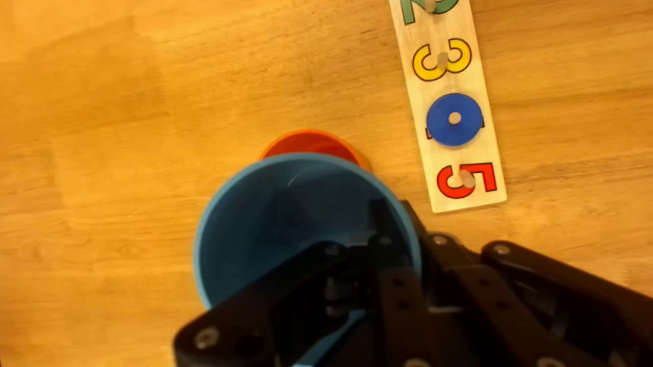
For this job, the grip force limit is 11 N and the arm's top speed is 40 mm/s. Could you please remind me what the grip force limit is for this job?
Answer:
The grip force limit is 11 N.
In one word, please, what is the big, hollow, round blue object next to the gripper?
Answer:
Cup
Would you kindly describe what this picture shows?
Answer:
A dark gripper is at a blue cup, with an orange cup partly hidden behind it and a wooden number board with a blue disc lying on a wooden surface.
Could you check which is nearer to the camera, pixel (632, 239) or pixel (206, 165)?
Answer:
Pixel (632, 239), by the look of it.
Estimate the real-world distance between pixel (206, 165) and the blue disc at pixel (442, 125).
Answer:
Roughly 21.3 cm in a straight line.
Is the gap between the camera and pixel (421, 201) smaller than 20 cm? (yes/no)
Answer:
No.
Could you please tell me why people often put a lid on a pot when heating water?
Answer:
A lid keeps the heat in, so the water boils sooner.
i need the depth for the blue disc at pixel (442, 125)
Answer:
Roughly 27.3 cm.
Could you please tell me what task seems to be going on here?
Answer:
The gripper seems to be moving a blue cup over or near an orange one, perhaps to stack them.
